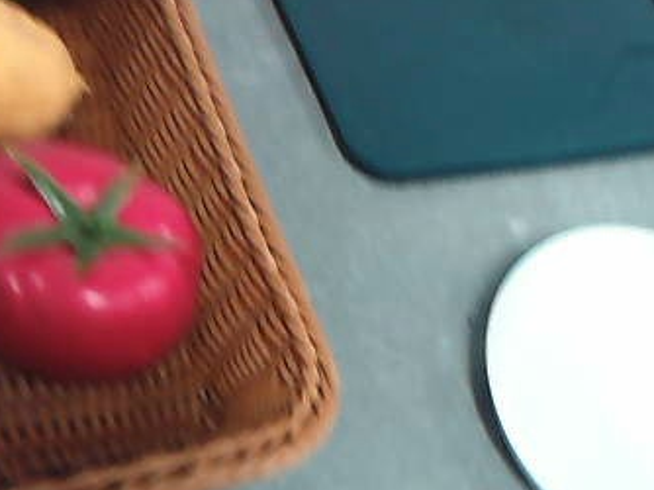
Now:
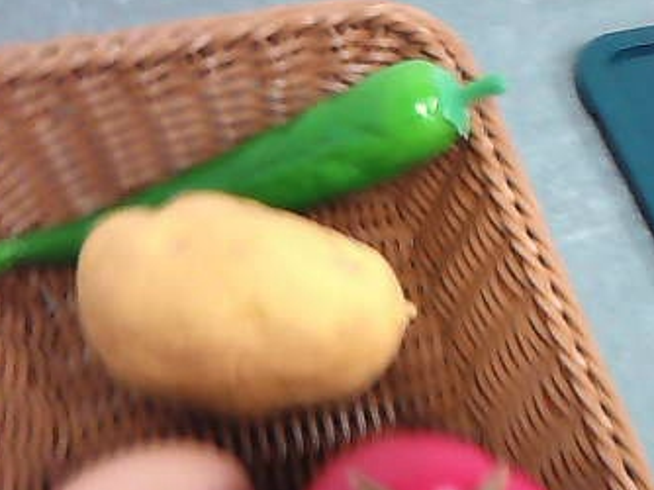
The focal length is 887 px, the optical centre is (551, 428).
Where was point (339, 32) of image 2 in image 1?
out of view
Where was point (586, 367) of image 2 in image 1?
[225, 133]
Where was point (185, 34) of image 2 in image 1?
out of view
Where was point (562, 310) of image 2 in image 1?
[210, 91]
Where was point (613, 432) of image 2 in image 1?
[243, 177]
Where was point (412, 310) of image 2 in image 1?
[84, 85]
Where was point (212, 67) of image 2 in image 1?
out of view
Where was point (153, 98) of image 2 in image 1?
out of view
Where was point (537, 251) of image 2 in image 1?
[193, 48]
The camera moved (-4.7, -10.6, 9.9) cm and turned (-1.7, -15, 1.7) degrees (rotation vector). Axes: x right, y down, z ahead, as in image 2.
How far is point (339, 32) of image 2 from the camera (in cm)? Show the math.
In image 1: out of view, so can't triangulate
Depth by eye ≈ 31.1 cm
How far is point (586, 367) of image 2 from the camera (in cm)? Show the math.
In image 1: (225, 133)
Lens distortion: small
Corrected for the turn = (225, 133) rotated by (1.7, 15, -1.7) degrees = (460, 128)
Disparity in y = 128 - 367 = -239 px
Pixels from centre = 128 - 428 = -300 px
Depth = (focal length · move down - pixels from centre · move ahead) / disparity = (887 · (-10.6) - (-300) · 9.9) / (-239) = (-9402.2 - (-2970)) / (-239) = -6432.2 / (-239) = 26.9 cm
